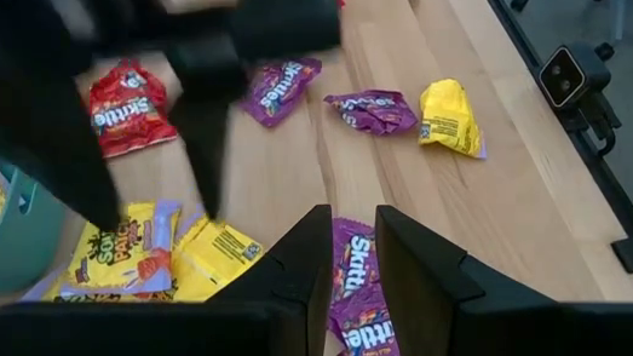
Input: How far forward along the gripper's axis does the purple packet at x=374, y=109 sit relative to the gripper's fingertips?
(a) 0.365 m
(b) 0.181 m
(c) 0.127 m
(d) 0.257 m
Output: (d) 0.257 m
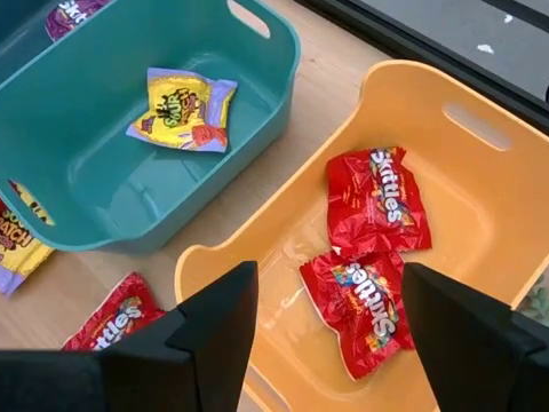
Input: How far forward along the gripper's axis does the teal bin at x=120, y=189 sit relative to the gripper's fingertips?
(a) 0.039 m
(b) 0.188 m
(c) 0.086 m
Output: (b) 0.188 m
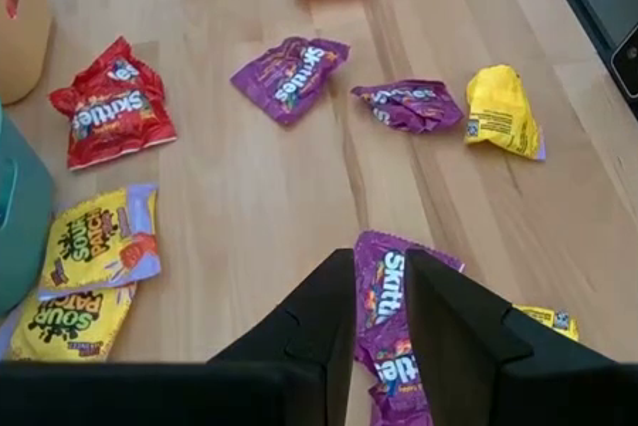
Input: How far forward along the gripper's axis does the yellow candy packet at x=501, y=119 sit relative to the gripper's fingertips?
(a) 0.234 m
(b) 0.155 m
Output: (a) 0.234 m
